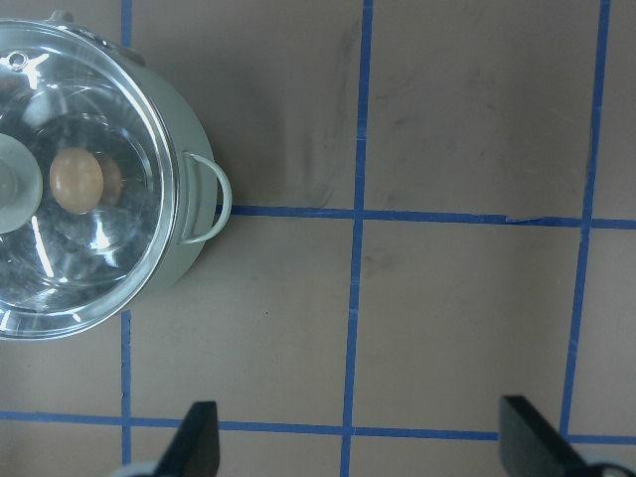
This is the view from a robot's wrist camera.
The spot at pixel [508, 140] is at a depth of forty-seven centimetres.
Taking depth into account, the spot at pixel [570, 332] and the lidded pot at [188, 234] are forty centimetres apart.
The z-distance from the camera to the lidded pot at [188, 234] is thirty-seven centimetres.
The real-world distance between the egg at [76, 180] and the spot at pixel [479, 343] is approximately forty-two centimetres.
The egg at [76, 180] lies at roughly thirty-nine centimetres from the camera.
